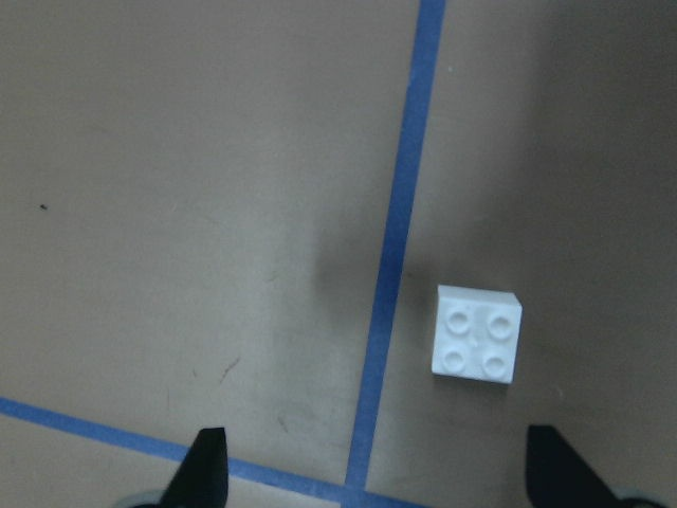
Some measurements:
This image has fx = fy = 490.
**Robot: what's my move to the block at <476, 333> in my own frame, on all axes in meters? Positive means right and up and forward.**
0.041, 0.022, 0.039

